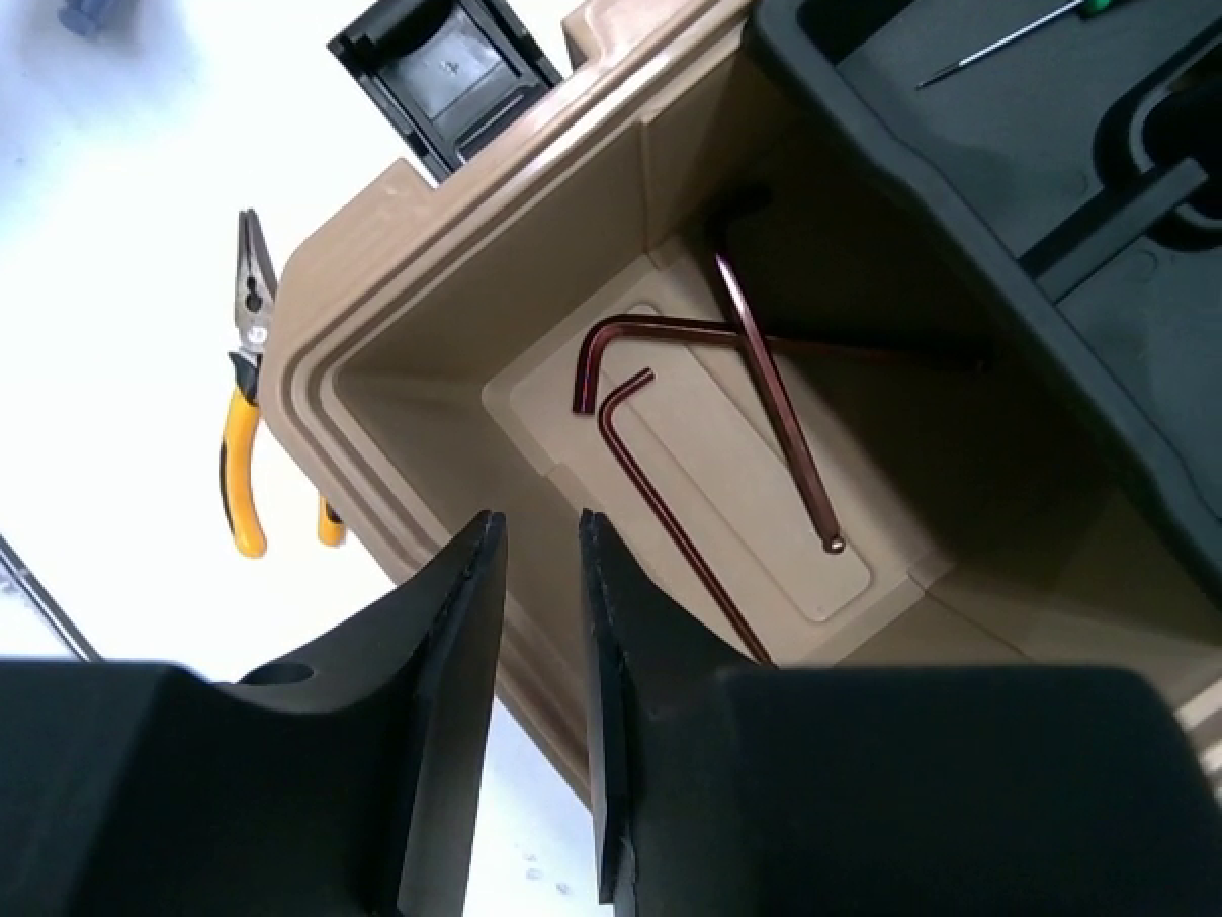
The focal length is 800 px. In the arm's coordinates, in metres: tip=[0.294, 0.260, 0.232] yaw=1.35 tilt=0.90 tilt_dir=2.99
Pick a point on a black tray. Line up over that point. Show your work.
Black tray: pixel (1081, 227)
Spot straight below the gripper: (606, 484)
Gap right in the image ~ 0.137 m
Gap up in the image ~ 0.077 m
Image right, in the arm's axes = (cos(yaw), sin(yaw)) = (cos(1.35), sin(1.35)) = (0.219, 0.976)
Image up, in the arm's axes = (-sin(yaw), cos(yaw)) = (-0.976, 0.219)
Move = gap right * image right + gap up * image up = 0.137 * (0.219, 0.976) + 0.077 * (-0.976, 0.219) = (-0.045, 0.151) m
New position = tip + move = (0.294, 0.260) + (-0.045, 0.151) = (0.249, 0.411) m
Length of the move = sqrt((-0.045)**2 + 0.151**2) = 0.158 m
Lined up before the move (within 0.02 m)? 0.158 >= 0.02, so no
